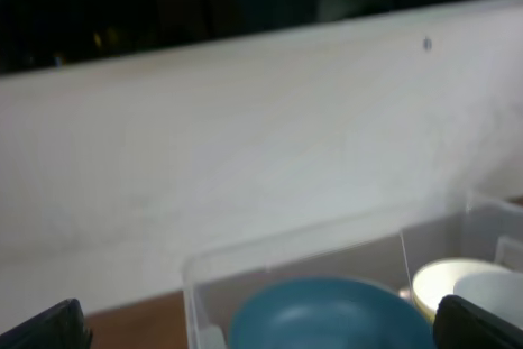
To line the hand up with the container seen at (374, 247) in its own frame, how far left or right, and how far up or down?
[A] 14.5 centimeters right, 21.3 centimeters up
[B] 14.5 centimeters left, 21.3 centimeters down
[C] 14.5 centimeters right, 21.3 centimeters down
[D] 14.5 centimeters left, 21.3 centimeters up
C
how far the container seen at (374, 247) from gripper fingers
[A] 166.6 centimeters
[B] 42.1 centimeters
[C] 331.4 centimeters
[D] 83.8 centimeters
B
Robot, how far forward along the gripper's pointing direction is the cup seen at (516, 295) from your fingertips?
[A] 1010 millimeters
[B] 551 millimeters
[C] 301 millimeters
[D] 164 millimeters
D
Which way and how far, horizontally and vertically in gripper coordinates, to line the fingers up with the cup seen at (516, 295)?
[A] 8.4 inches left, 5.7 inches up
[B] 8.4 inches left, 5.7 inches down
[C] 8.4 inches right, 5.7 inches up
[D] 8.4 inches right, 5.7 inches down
D
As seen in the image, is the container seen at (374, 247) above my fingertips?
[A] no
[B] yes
B
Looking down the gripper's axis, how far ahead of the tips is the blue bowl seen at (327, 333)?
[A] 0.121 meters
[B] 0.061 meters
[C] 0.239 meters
C
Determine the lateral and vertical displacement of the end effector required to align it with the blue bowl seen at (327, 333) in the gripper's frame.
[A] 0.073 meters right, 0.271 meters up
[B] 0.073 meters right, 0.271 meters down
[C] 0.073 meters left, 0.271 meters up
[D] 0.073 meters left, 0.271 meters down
B
